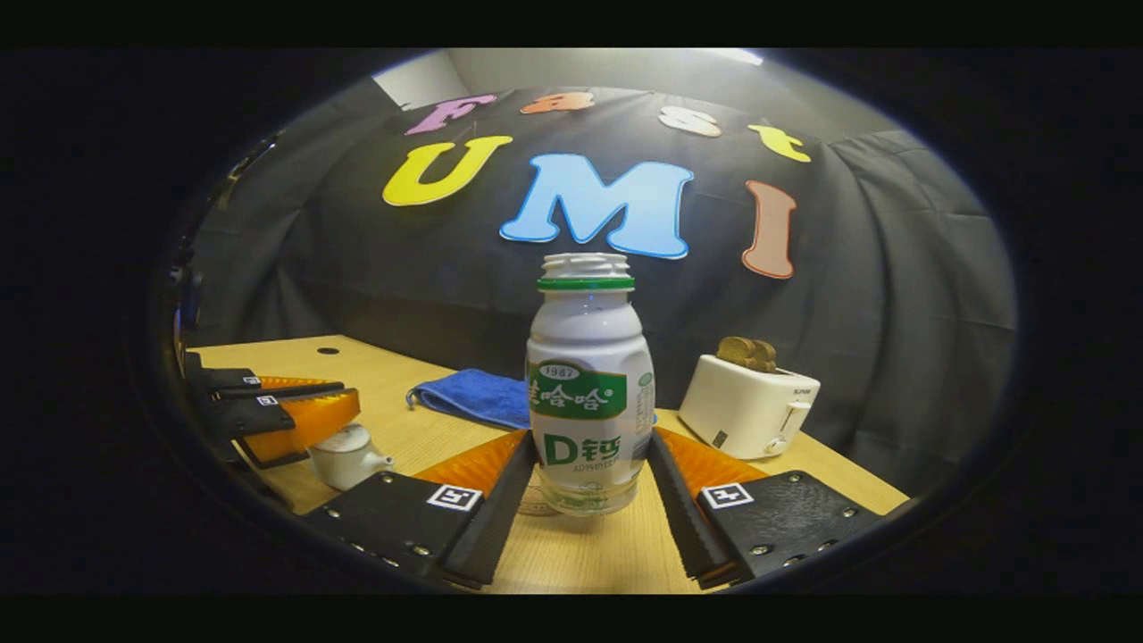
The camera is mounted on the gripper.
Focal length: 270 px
narrower than 12 cm, the bottle seen at (589, 378)? Answer: Yes.
Let me check the distance from the bottle seen at (589, 378) to the white toaster seen at (744, 409). Answer in cm. Number only. Answer: 31.0
What depth would a depth sensor at the camera report for the white toaster seen at (744, 409), in cm? Number only. Answer: 29.6
